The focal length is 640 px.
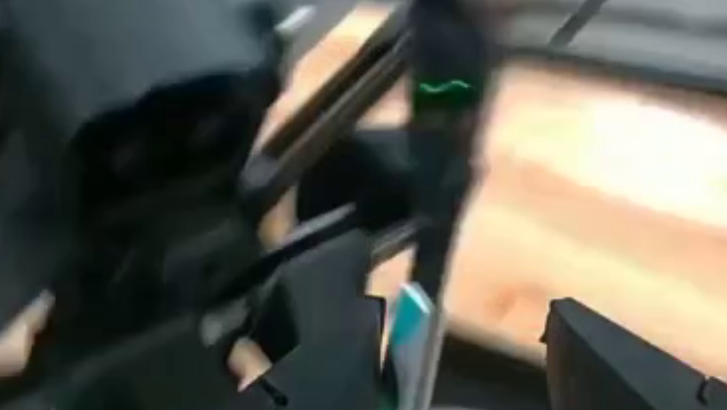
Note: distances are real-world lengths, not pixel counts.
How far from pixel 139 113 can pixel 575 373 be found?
3.74 inches

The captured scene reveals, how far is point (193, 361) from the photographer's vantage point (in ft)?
0.508

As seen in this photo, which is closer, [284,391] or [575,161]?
[284,391]

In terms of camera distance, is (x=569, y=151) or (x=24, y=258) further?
(x=569, y=151)

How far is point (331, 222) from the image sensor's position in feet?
0.627

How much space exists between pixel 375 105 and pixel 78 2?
615 millimetres

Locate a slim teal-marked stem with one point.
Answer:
(416, 335)

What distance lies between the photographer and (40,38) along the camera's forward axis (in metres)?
0.126

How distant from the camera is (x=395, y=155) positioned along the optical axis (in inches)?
7.42

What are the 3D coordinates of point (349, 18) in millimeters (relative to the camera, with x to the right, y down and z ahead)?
(-17, -251, 884)

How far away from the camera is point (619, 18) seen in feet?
6.758

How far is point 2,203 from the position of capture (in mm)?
172

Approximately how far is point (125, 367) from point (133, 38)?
0.066 metres

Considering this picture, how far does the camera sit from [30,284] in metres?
0.164

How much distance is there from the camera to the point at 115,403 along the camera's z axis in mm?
132

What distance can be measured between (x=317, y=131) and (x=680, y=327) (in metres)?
0.438

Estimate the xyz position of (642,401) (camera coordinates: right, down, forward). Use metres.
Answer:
(0.031, 0.022, 0.069)

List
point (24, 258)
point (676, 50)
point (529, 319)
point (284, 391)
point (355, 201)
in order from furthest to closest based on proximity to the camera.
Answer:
point (676, 50) > point (529, 319) > point (355, 201) > point (24, 258) > point (284, 391)
